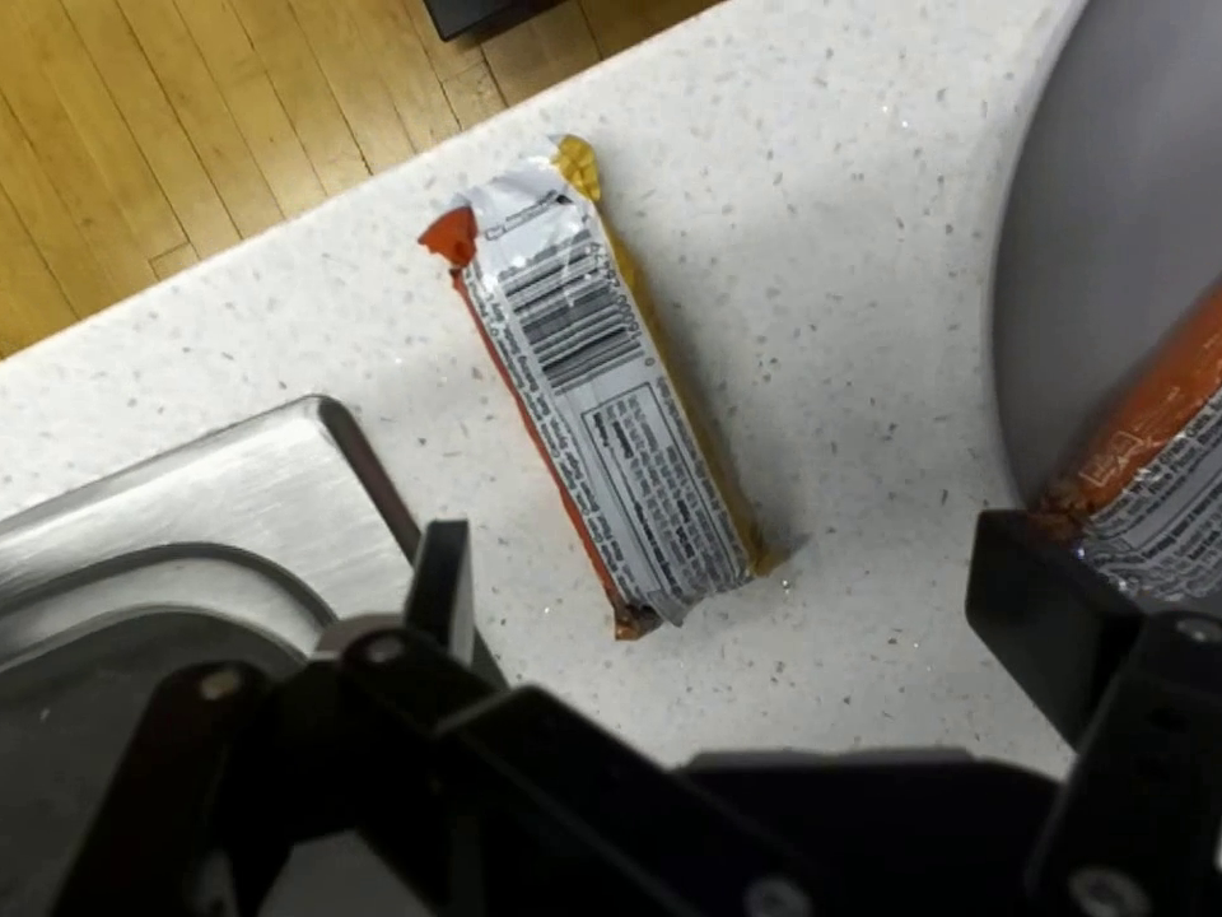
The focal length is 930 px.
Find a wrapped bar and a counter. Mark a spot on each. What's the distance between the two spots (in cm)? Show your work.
Wrapped bar: pixel (612, 403), depth ≈ 22.1 cm
Counter: pixel (868, 369), depth ≈ 23.8 cm
Gap in the image plane ≈ 6.7 cm
Depth gap = 23.8 - 22.1 = 1.7 cm
Straight-line distance = sqrt(gap in the image plane^2 + depth gap^2) = sqrt(6.7^2 + 1.7^2) = 6.9 cm
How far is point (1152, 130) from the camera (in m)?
0.212
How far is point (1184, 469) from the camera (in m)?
0.231
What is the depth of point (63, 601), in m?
0.277
